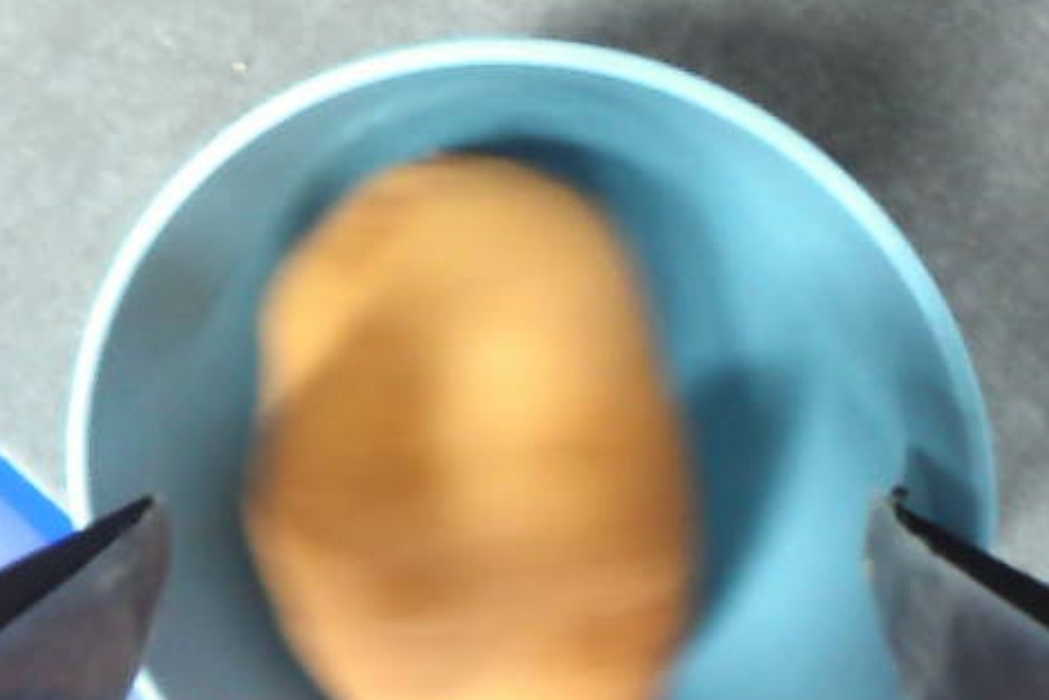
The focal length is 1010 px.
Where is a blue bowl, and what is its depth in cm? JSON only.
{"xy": [817, 363], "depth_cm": 15.9}
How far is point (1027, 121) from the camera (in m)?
0.17
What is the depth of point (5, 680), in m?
0.09
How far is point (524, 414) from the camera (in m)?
0.13
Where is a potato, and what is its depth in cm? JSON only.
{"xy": [468, 522], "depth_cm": 13.1}
